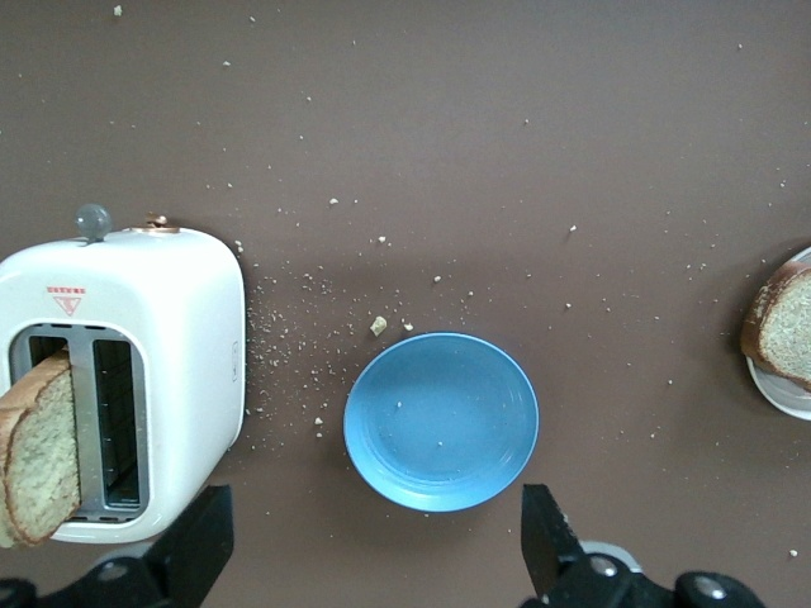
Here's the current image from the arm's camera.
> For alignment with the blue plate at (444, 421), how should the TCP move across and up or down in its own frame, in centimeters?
Move 4.5cm right and 8.6cm down.
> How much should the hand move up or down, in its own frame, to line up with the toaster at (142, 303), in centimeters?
Shift 5.2cm up.
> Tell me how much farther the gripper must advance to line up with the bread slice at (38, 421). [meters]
About 0.137m.
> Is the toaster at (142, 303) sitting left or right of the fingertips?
Pretty sure it's left.
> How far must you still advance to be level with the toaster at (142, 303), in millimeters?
160mm from the fingertips.
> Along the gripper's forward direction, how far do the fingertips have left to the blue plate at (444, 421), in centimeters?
Around 34.5cm to go.
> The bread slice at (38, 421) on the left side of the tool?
yes
